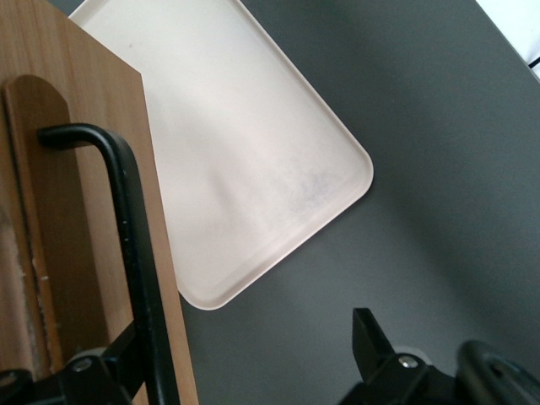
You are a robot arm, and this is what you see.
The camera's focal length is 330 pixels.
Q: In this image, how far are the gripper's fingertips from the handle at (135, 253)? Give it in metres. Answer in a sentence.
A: The distance separating the handle at (135, 253) from the fingertips is 0.066 m.
